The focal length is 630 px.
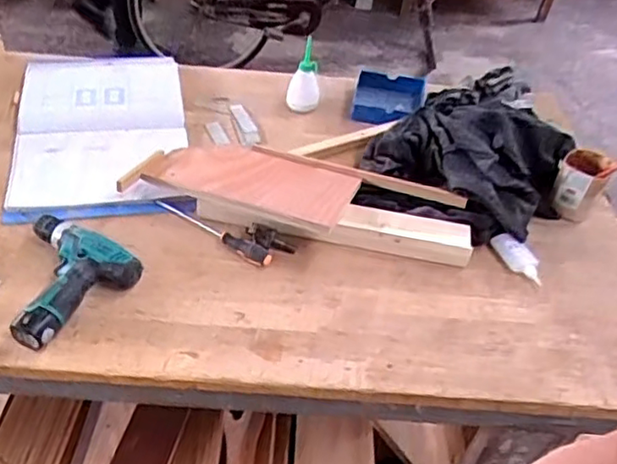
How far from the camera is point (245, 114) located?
3.897 ft

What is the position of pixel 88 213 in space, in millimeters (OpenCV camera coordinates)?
(-340, -28, 961)

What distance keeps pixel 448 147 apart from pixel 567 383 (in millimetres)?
438

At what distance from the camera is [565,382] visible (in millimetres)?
835

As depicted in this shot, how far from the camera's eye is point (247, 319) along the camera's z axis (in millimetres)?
856

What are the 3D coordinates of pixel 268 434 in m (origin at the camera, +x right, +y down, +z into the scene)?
(-0.066, 0.335, 1.021)

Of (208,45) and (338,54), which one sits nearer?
(208,45)

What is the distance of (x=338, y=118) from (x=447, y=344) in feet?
1.771

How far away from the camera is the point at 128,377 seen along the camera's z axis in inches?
30.57

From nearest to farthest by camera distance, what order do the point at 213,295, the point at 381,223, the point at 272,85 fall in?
the point at 213,295, the point at 381,223, the point at 272,85

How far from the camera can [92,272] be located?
2.764 feet

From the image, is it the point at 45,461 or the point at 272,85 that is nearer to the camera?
the point at 45,461

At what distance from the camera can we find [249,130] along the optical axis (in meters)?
1.166

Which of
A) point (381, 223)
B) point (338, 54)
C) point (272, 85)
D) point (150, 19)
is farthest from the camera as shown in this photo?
point (338, 54)

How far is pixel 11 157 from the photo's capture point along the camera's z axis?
1.036 m

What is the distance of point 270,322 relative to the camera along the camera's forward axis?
2.826 feet

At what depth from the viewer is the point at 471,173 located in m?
1.032

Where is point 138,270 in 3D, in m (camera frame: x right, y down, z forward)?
(-0.230, 0.052, 0.839)

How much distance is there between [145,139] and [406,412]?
647 mm

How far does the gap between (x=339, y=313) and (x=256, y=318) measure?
11.9 centimetres

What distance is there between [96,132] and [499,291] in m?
0.717

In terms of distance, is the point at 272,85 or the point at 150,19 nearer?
the point at 272,85

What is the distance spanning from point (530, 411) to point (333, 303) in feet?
0.961
